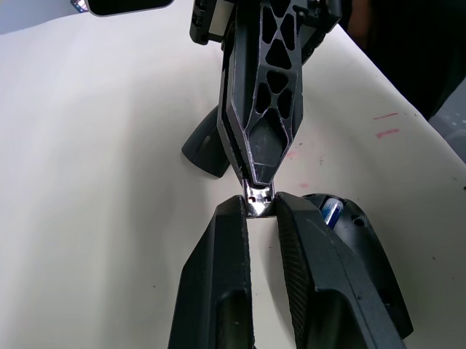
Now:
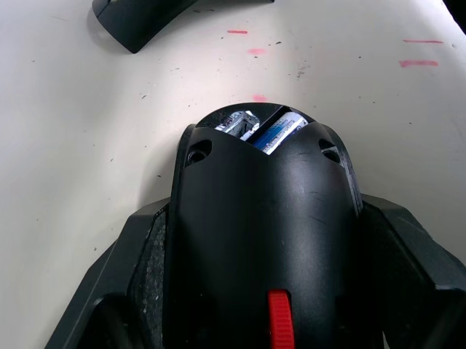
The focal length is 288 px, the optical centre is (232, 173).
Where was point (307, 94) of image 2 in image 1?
[330, 174]
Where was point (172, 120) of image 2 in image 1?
hidden
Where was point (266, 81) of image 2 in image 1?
[303, 173]
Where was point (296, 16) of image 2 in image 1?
[304, 121]
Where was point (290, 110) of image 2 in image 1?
[327, 192]
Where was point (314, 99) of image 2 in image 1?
[335, 176]
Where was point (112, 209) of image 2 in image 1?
[254, 272]
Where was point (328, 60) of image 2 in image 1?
[334, 147]
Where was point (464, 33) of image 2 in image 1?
[408, 101]
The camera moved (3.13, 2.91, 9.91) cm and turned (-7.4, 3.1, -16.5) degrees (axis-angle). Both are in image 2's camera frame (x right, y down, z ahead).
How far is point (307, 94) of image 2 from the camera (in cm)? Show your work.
Same point in image 1: (330, 174)
Lens distortion: small
With the camera's turn undone = (330, 174) rotated by (7.4, -3.1, 16.5) degrees = (314, 163)
Disparity in y = 163 − 94 = 69 px
Pixels from centre = 163 − 173 = -10 px
Depth = (focal length × move down − pixels from centre × move ahead) / disparity = (288 × 2.91 − (-10) × 9.91) / 69 = (838.08 − (-99.1)) / 69 = 937.18 / 69 = 13.6 cm
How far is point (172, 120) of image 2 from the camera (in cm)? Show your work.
Same point in image 1: hidden, so can't triangulate
Depth ≈ 12.6 cm
